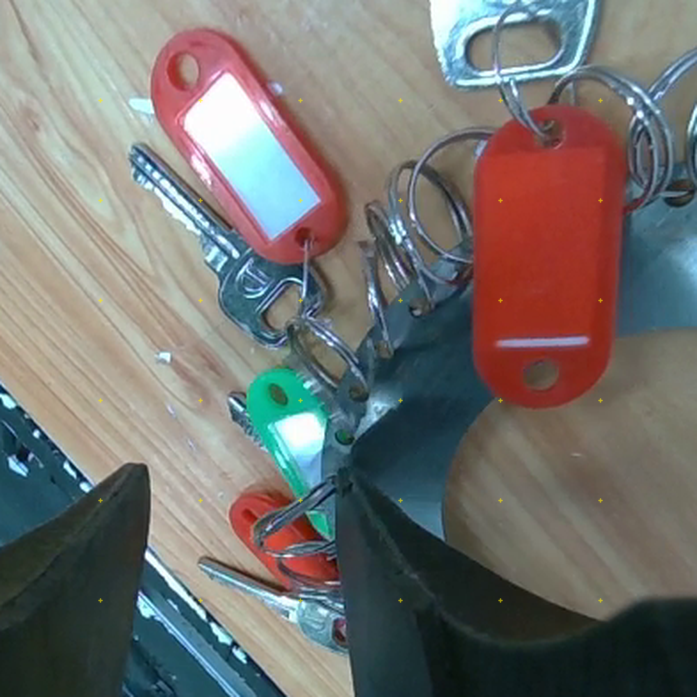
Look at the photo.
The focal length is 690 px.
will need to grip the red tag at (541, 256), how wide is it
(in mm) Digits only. 22
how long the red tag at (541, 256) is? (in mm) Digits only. 49
